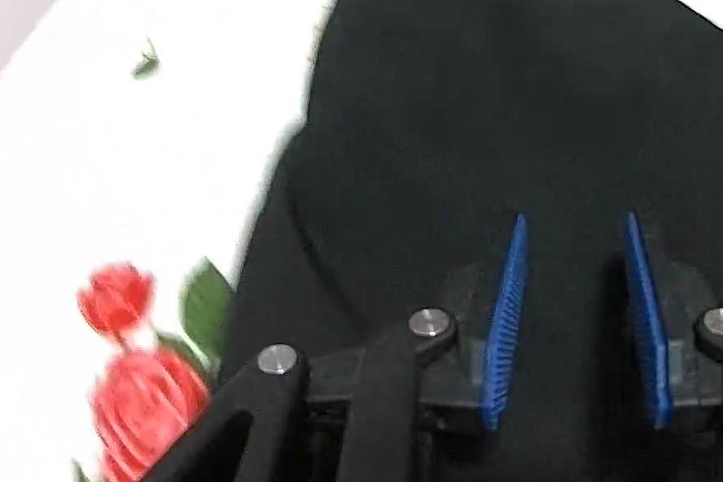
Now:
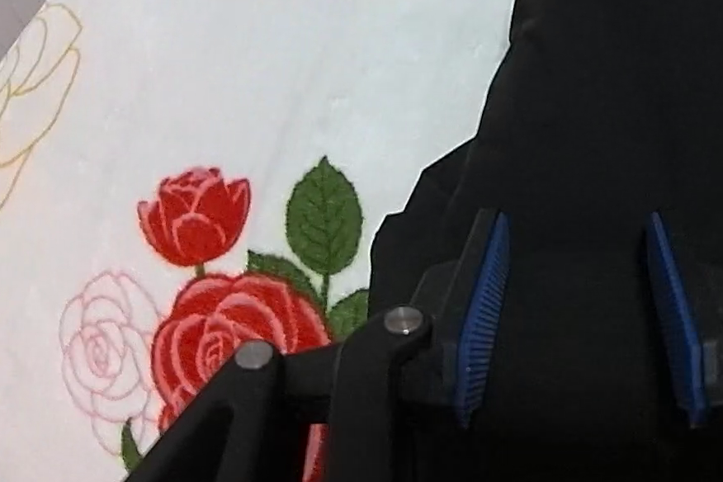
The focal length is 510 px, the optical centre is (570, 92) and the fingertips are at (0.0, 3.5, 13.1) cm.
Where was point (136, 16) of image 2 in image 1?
[60, 121]
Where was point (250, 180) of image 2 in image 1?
[154, 274]
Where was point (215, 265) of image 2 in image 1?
[134, 342]
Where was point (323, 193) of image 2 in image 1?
[204, 287]
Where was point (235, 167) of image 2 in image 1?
[143, 262]
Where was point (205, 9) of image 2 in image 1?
[120, 114]
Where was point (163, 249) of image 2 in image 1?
[96, 328]
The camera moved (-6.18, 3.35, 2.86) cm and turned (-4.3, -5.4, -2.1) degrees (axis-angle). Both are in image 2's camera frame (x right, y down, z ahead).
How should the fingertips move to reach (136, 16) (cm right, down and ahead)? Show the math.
Same point in image 1: (60, 121)
Lens distortion: too large to triangulate
Estimated depth: about 20.7 cm
Right of the camera: about -24.6 cm
Down from the camera: about -4.3 cm
From the fingertips = (right, down, depth) - fingertips = (-24.6, -4.3, 20.7) - (0.0, 3.5, 13.1) = (-24.6, -7.8, 7.6) cm
Is that point where the fingertips would close? no
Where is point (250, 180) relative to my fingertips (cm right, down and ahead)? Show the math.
Same point in image 1: (154, 274)
Lens distortion: too large to triangulate
Estimated depth: about 17.3 cm
Right of the camera: about -12.9 cm
Down from the camera: about 3.5 cm
From the fingertips = (right, down, depth) - fingertips = (-12.9, 3.5, 17.3) - (0.0, 3.5, 13.1) = (-12.9, 0.0, 4.2) cm
Is that point where the fingertips would close? no
